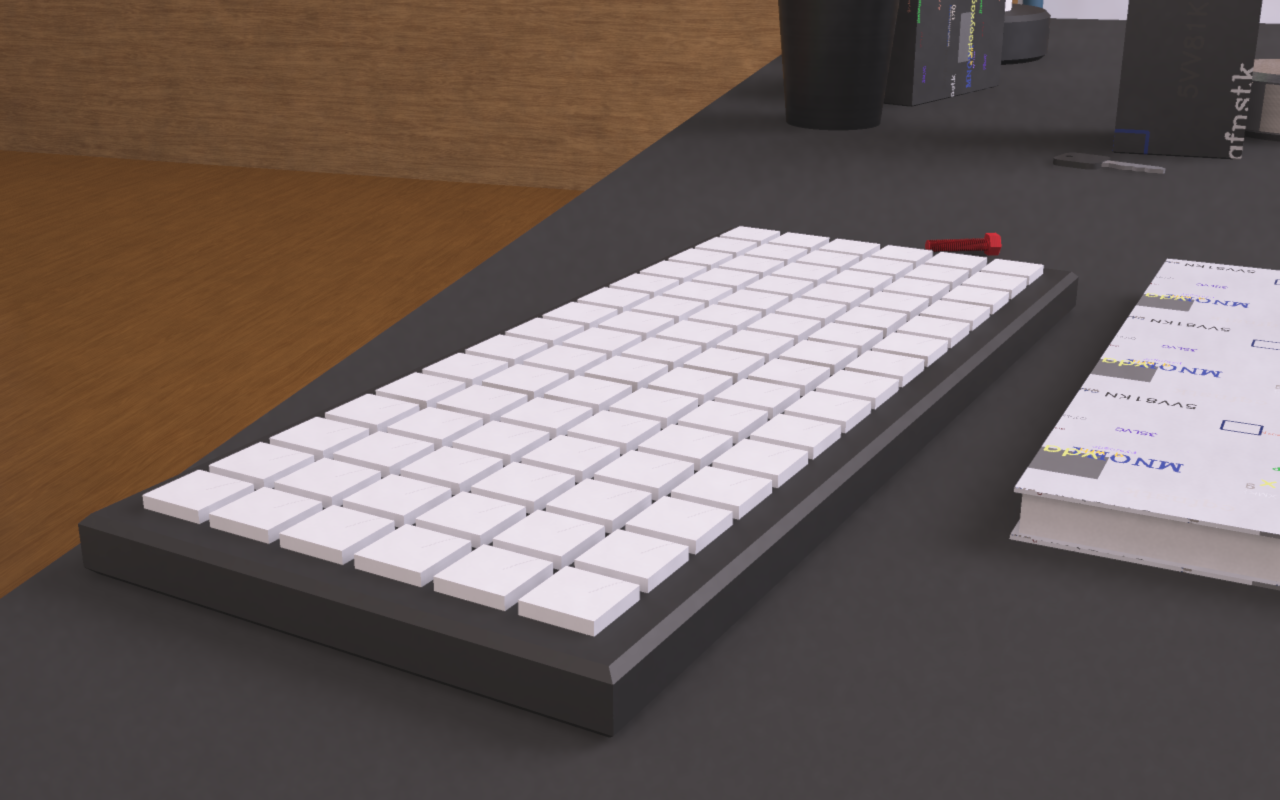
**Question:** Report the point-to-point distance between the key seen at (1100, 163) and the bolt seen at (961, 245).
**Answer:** They're about 20.2 cm apart.

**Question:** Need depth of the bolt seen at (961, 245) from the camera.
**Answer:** 56.8 cm or so.

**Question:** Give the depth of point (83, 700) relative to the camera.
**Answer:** Maybe 26.9 cm.

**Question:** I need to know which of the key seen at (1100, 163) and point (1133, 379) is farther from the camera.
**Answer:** The farther one is the key seen at (1100, 163).

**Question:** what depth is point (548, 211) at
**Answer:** The camera is 394.6 cm from point (548, 211).

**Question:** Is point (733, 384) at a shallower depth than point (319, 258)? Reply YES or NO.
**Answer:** YES

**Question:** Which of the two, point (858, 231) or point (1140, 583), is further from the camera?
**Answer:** Point (858, 231), by depth.

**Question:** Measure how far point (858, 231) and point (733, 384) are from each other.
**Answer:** It's about 23.8 cm.

